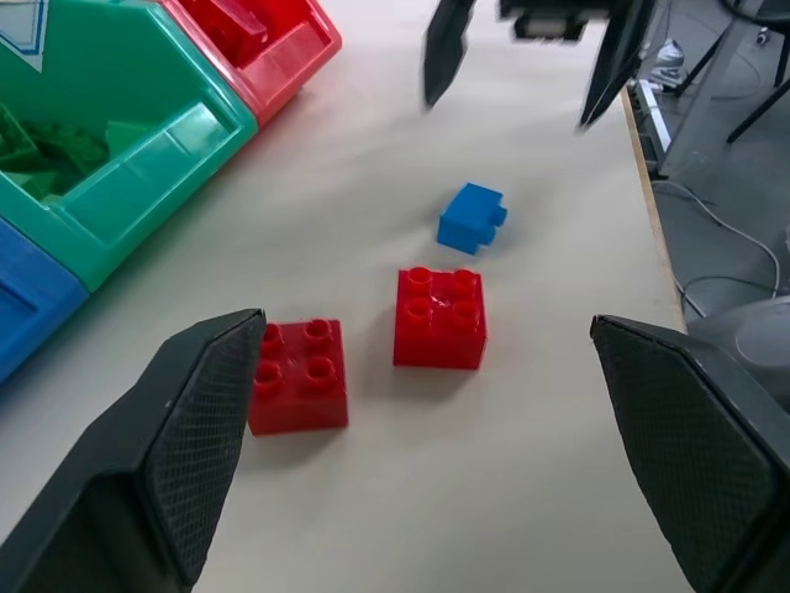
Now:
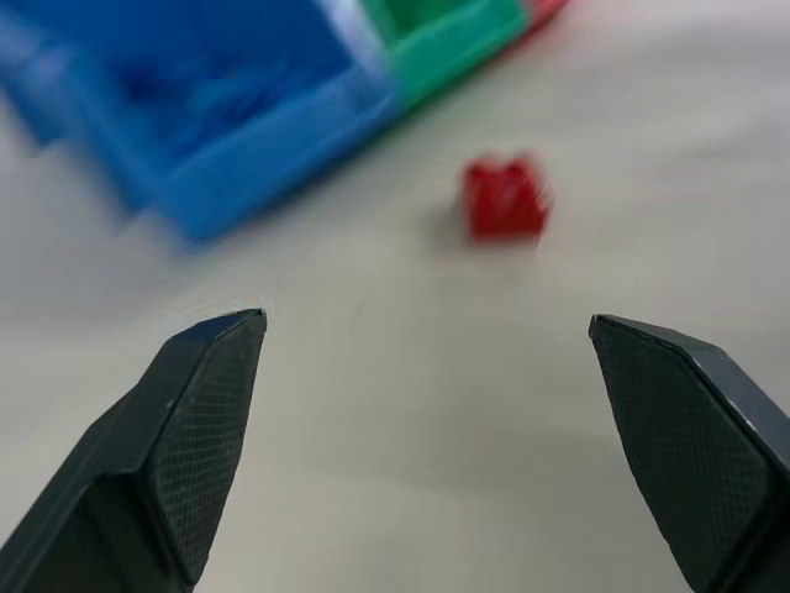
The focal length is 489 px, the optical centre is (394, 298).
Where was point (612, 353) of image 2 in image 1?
on the gripper
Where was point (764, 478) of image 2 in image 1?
on the gripper
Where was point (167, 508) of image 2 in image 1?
on the gripper
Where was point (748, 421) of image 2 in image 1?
on the gripper
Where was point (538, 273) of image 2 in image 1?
[289, 508]
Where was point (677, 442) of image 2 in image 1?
on the gripper
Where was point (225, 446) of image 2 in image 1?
on the gripper
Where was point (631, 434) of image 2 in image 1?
on the gripper
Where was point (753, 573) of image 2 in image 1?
on the gripper
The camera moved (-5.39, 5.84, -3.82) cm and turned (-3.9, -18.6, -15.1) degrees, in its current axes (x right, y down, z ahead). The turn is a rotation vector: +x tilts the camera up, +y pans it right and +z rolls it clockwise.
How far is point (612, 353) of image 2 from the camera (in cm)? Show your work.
Match in image 1: it moves with the camera, so can't triangulate
Depth by eye ≈ 9.3 cm
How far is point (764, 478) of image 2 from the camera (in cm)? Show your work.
Match in image 1: it moves with the camera, so can't triangulate
Depth by eye ≈ 5.7 cm
